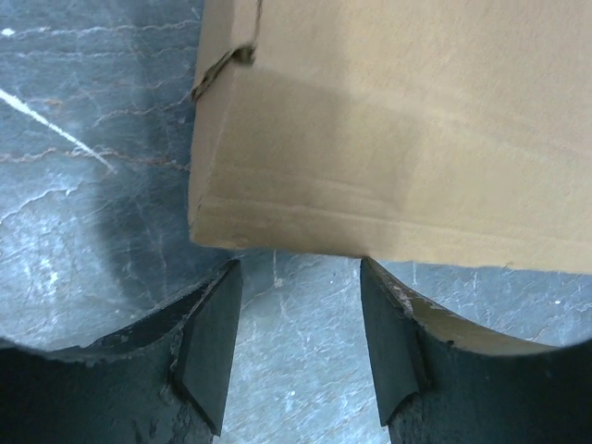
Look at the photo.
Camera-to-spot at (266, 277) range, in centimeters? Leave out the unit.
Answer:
15.9
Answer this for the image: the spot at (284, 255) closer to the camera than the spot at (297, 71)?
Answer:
no
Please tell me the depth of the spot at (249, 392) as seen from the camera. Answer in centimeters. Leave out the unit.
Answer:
16.2
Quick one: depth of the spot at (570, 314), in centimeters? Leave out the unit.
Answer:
26.9
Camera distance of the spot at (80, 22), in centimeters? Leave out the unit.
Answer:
11.9
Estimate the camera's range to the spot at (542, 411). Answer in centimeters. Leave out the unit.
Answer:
4.1
